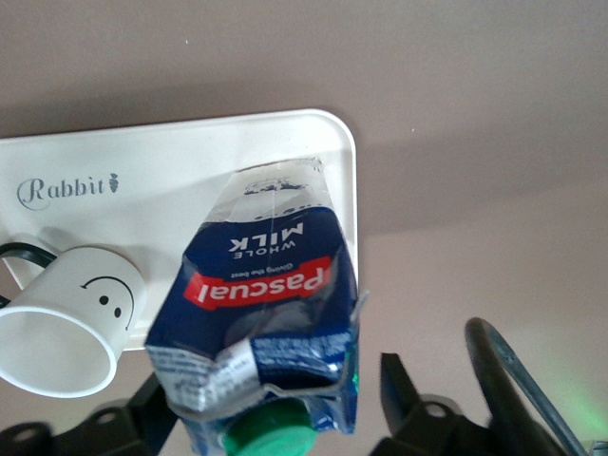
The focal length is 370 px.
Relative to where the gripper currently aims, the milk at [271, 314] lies 0 cm left and 4 cm up.
